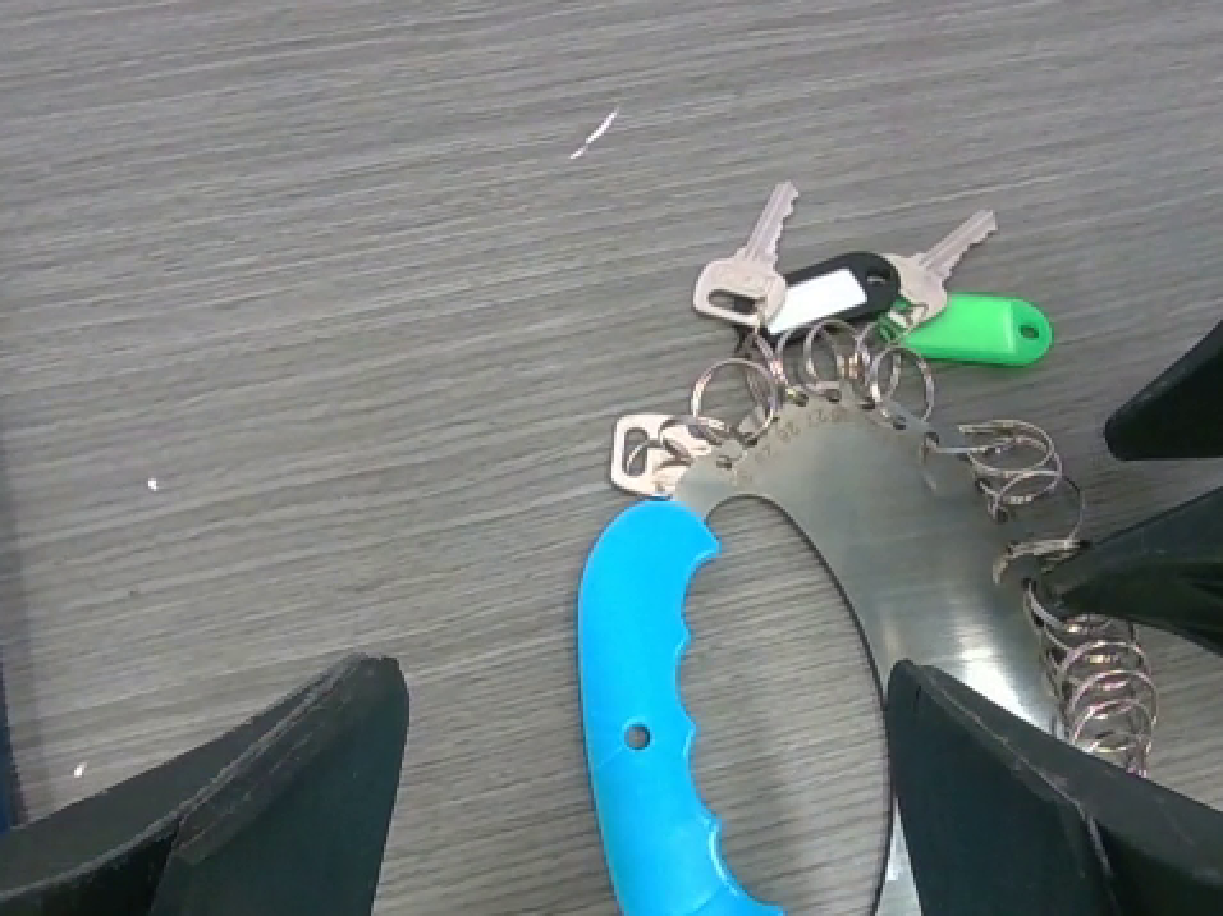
<question>Cropping steadily from the right border, which object starts losing pixels first: the green-tagged key located at x=986, y=331 or the small silver key located at x=743, y=280?</question>
<answer>The green-tagged key</answer>
<question>Knock the small silver key located at x=743, y=280 into the green-tagged key located at x=986, y=331: which way does the green-tagged key located at x=986, y=331 go on camera, left or right?</question>
<answer>Right</answer>
